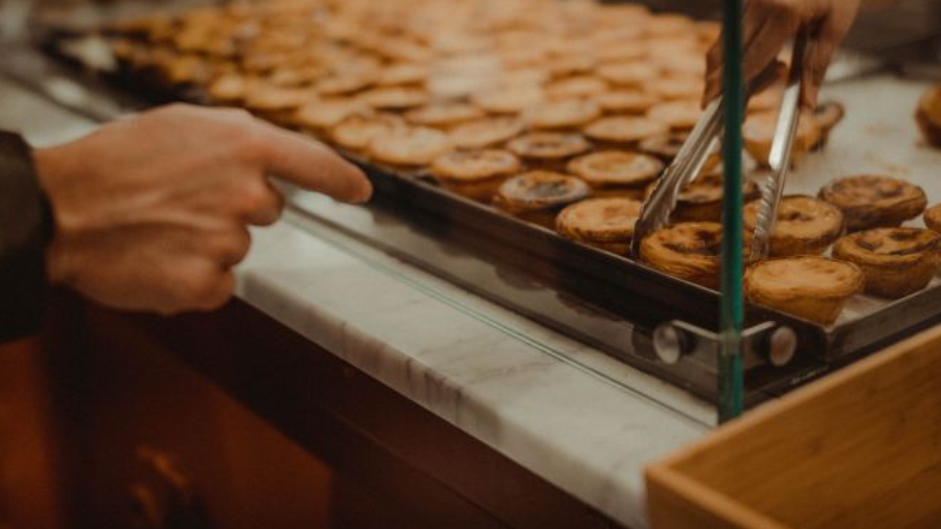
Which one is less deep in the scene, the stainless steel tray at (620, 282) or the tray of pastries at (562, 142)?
the stainless steel tray

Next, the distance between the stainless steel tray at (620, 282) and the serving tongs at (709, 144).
~11.0 cm

